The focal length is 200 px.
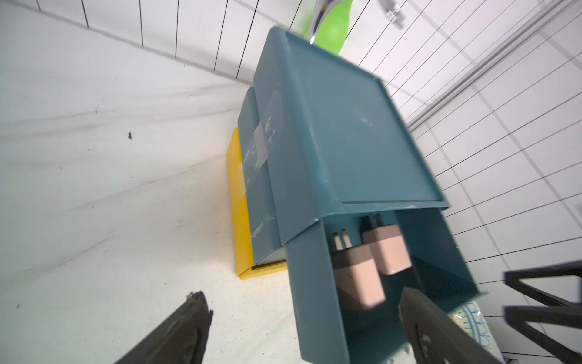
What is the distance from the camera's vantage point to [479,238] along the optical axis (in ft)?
2.07

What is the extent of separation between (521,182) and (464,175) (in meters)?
0.13

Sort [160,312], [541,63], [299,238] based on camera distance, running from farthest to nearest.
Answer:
1. [541,63]
2. [160,312]
3. [299,238]

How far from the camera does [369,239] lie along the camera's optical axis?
0.22 metres

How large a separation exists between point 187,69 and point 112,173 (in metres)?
0.26

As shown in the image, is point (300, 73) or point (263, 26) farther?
point (263, 26)

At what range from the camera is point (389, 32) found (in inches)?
20.16

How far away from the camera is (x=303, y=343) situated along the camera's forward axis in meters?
0.15

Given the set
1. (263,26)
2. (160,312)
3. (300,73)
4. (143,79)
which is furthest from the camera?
(263,26)

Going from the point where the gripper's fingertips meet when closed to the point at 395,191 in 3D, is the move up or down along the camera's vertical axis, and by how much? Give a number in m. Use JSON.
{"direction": "up", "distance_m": 0.042}

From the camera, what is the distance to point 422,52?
0.57 m

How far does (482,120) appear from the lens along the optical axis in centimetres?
64.3

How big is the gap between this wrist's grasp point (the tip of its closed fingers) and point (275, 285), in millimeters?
243

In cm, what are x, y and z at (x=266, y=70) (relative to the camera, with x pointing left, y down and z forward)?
(3.7, -11.3, 21.9)

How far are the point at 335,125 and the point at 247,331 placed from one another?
0.27 m

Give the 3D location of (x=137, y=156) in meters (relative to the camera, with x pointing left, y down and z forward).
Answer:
(0.237, -0.036, 0.297)

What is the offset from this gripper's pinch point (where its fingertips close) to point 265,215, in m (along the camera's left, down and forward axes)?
(0.035, -0.019, 0.110)

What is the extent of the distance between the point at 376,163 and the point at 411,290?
0.404 ft

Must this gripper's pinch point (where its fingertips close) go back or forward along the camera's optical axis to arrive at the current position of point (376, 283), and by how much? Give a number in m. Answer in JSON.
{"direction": "forward", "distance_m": 0.072}

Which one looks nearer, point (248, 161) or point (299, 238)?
point (299, 238)

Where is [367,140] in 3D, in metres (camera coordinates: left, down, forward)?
(-0.068, -0.039, 0.205)

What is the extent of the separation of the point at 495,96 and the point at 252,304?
842 millimetres

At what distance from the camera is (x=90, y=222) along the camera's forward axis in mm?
238

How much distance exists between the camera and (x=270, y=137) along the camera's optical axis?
20.4 cm

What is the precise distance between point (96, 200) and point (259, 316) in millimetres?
249

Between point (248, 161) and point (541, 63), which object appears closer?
point (248, 161)

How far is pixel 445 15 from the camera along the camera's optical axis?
0.50 metres
